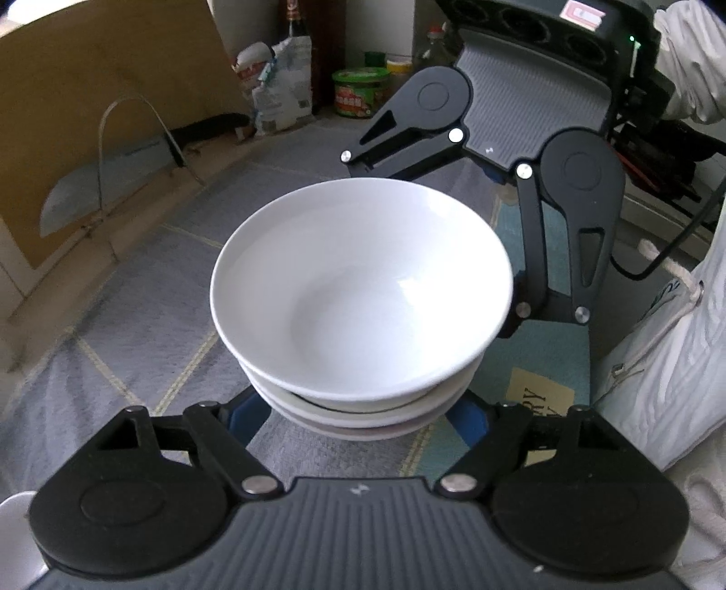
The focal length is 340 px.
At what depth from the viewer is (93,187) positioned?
0.241m

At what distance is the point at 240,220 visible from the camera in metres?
0.320

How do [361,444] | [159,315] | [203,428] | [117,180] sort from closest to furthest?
[203,428]
[361,444]
[159,315]
[117,180]

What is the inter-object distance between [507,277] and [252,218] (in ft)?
0.342

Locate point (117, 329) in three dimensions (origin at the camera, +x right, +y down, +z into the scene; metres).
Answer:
(-0.201, 0.022, 0.229)

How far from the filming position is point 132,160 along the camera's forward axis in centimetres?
27.1

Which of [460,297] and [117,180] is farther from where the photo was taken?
[117,180]

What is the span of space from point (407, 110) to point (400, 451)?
189 millimetres

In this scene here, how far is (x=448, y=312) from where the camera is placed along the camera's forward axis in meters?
0.142

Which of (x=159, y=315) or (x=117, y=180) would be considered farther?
(x=117, y=180)

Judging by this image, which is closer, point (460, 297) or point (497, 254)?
point (497, 254)

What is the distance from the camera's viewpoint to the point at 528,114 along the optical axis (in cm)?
12.5

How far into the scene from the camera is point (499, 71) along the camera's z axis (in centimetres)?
12.7

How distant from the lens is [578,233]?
11.9 cm

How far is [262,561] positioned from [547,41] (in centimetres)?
18.6

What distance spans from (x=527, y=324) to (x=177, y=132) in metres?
0.402

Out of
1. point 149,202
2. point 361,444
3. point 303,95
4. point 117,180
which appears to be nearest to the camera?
point 361,444

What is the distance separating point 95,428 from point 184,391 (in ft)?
0.257

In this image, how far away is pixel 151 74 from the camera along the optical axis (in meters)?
0.266

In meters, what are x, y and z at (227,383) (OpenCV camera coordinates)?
(-0.085, 0.052, 0.204)

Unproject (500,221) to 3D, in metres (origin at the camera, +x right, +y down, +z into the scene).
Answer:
(0.147, -0.085, 0.321)

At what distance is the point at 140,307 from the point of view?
244mm

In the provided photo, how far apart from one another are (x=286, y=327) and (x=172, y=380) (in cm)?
12.3
